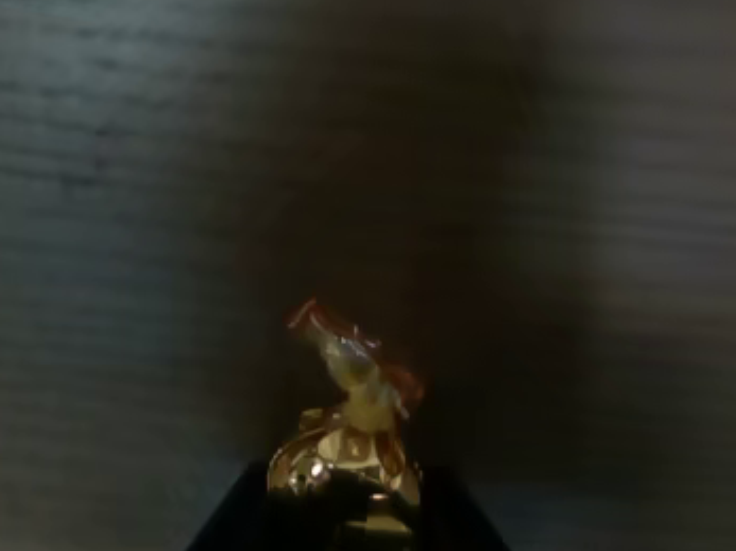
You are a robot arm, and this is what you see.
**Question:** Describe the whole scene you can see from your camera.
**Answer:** A shiny gold-coloured tip comes in from the bottom, with a small glossy piece in pale yellow and reddish-orange at its end. Behind it is a blurry, dim grey surface with faint horizontal streaks and a large dark shadow across the middle. No other distinct objects are clearly visible.

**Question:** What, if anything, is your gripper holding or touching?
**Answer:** A small, shiny, translucent yellowish and reddish piece

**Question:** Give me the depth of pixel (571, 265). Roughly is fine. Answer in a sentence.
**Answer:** Pixel (571, 265) appears at a camera distance of 9 centimetres.

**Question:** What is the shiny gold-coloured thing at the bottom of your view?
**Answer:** Apparently the tip of your gripper

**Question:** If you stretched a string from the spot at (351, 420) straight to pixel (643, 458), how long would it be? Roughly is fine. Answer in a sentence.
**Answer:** The distance of the spot at (351, 420) from pixel (643, 458) is about 5 centimetres.

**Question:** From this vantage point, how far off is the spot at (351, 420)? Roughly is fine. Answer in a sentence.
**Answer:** In camera coordinates, the spot at (351, 420) has a depth of 9 centimetres.

